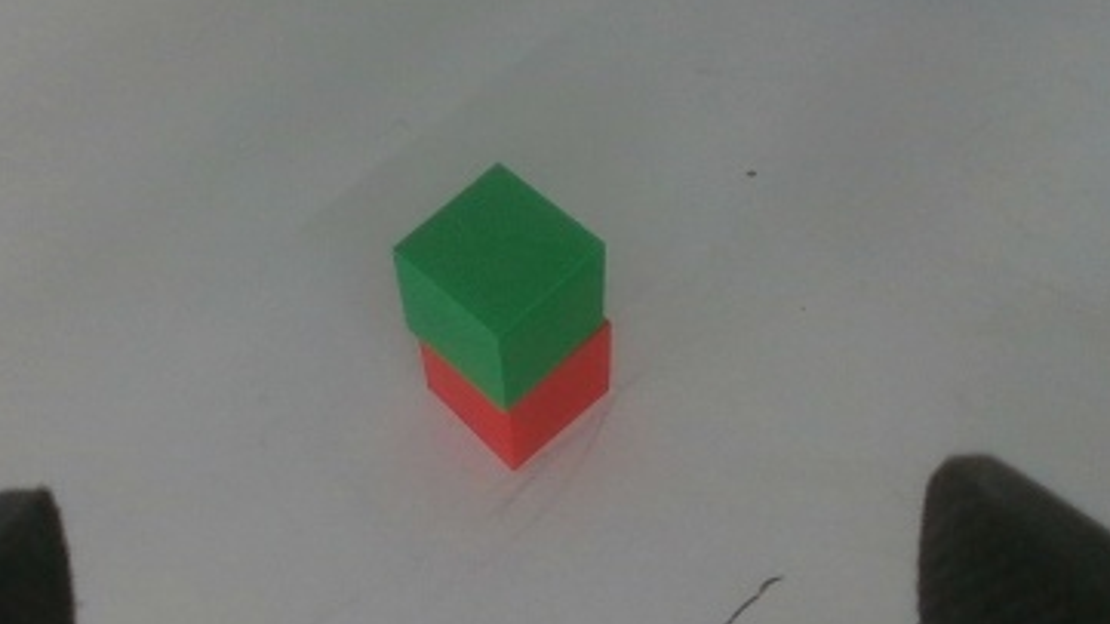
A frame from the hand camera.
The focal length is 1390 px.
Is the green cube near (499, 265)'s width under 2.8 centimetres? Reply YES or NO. NO
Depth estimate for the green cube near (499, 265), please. approximately 45.3 centimetres
